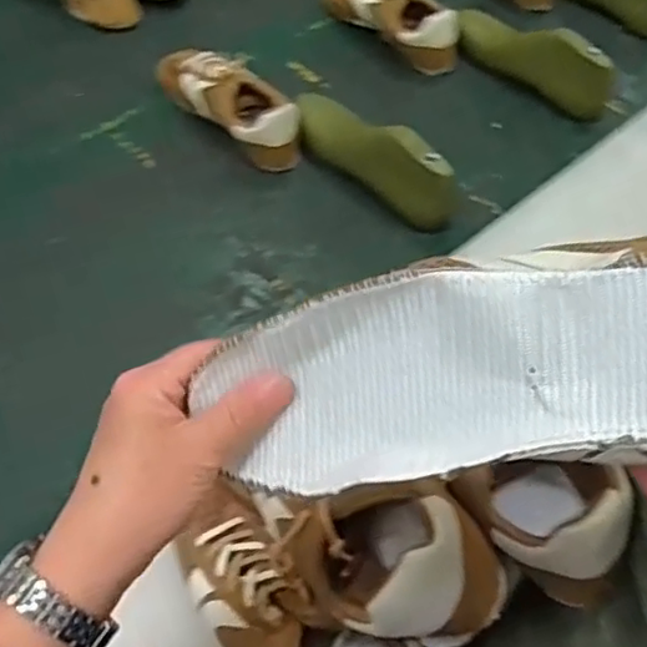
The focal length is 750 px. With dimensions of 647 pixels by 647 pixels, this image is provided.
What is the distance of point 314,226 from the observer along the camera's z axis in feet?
2.645

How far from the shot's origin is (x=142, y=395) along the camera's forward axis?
12.47 inches

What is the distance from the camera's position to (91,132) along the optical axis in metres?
0.866

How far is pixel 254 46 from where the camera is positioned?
99.0 centimetres

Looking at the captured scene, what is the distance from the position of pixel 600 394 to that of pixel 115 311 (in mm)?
540

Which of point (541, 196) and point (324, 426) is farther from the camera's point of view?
point (541, 196)

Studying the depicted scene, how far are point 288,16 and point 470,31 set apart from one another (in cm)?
25.0

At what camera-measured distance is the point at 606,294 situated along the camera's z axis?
0.896ft

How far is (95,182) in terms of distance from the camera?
803 millimetres

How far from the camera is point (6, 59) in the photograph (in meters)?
0.936

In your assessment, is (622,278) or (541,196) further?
(541,196)

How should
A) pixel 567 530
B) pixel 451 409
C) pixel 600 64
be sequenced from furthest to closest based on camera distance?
pixel 600 64
pixel 567 530
pixel 451 409

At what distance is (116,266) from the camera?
74.7cm

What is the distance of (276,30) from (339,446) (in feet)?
2.697

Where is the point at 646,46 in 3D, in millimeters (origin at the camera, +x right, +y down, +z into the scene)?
(460, -395, 1055)

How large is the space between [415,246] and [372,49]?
0.345 m

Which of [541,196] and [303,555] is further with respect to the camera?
[541,196]

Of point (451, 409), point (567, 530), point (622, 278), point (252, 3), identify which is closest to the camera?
point (622, 278)

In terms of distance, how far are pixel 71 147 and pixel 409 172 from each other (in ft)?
1.282

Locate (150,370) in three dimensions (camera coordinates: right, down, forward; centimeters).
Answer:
(-7.5, 2.0, 32.4)

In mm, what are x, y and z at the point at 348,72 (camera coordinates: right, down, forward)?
(32, -327, 956)

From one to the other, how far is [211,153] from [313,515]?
0.504m

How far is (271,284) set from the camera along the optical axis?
75.5 centimetres
